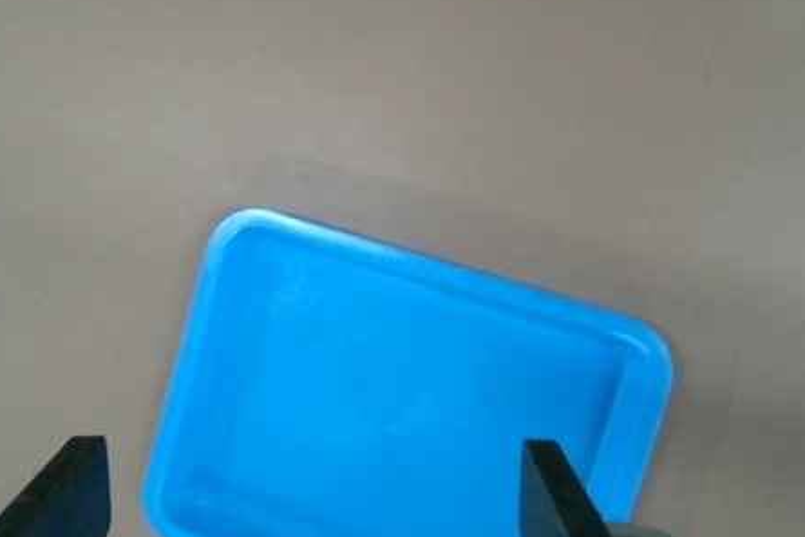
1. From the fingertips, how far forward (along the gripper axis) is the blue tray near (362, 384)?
35.2 centimetres
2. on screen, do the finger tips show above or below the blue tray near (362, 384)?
below
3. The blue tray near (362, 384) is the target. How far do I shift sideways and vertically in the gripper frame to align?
right 1.3 centimetres / down 9.7 centimetres
